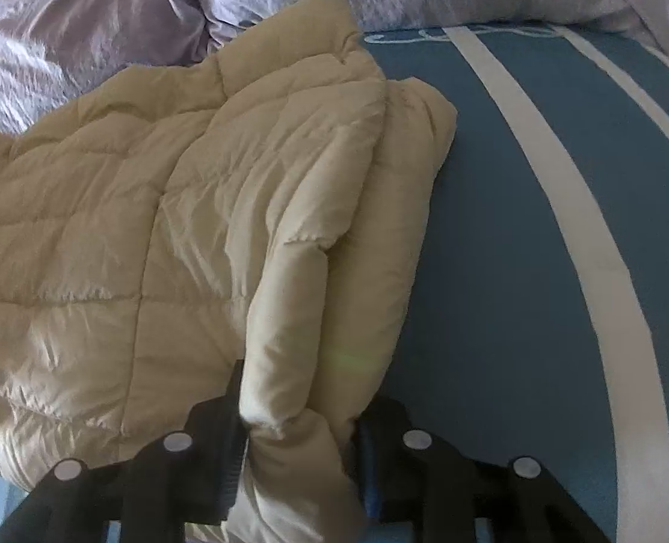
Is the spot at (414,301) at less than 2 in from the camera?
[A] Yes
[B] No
[B] No
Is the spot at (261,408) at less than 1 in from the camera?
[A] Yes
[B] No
[B] No
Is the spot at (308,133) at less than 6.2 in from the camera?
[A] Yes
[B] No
[A] Yes
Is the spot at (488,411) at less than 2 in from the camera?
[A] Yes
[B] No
[B] No
